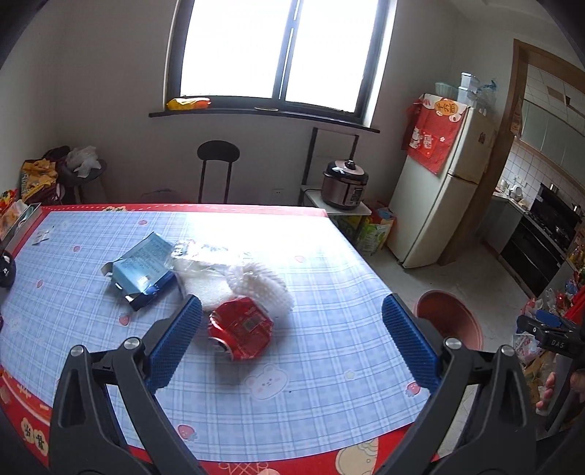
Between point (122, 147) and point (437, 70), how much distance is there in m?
2.450

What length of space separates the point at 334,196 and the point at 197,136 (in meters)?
0.908

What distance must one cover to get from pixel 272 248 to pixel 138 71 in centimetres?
127.2

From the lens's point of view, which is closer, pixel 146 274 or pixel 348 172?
pixel 146 274

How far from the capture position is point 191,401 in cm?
23.6

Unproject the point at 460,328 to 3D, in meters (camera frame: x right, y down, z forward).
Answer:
(0.512, 0.286, 0.502)

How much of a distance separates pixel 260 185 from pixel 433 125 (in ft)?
4.386

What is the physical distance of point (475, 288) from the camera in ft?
5.363

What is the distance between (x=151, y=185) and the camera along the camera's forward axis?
4.033 feet

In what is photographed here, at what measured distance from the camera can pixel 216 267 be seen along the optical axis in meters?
0.394

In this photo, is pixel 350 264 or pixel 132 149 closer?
pixel 350 264

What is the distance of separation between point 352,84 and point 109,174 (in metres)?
1.837

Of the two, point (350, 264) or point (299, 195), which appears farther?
point (299, 195)

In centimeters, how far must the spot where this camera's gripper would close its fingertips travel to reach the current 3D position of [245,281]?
21.8

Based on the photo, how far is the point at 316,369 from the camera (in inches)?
12.47

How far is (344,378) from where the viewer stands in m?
0.307

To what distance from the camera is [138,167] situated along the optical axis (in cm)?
112.5

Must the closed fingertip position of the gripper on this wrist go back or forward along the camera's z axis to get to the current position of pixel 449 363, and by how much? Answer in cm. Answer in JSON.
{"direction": "back", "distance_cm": 7.6}

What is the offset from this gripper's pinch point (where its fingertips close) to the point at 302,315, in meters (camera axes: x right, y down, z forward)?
(0.019, 0.115, 0.273)

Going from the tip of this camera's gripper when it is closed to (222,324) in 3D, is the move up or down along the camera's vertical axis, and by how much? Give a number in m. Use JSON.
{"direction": "down", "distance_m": 0.103}

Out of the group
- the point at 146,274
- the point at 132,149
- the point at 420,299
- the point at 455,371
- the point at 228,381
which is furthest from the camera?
the point at 132,149

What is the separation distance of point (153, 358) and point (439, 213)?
1.724 meters

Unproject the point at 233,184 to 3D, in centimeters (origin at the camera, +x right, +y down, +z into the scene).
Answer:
(-40.1, -33.9, 145.2)

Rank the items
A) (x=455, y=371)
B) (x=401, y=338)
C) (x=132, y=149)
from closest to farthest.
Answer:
(x=455, y=371)
(x=401, y=338)
(x=132, y=149)

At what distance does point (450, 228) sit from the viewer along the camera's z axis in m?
1.541

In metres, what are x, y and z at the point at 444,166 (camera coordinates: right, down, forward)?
(1.029, -0.461, 1.224)

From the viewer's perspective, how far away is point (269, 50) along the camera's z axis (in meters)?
1.074
